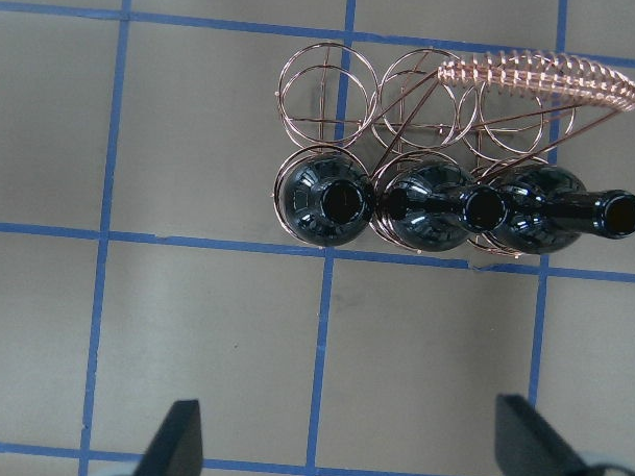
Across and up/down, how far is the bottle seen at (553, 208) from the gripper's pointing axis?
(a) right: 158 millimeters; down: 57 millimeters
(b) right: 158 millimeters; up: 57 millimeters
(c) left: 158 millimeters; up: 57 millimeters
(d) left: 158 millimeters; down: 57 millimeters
(b) right: 158 millimeters; up: 57 millimeters

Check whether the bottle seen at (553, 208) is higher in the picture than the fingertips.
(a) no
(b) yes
(b) yes

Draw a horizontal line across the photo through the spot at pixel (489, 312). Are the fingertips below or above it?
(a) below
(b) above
(a) below

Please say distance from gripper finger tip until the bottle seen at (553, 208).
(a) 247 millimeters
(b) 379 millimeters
(a) 247 millimeters

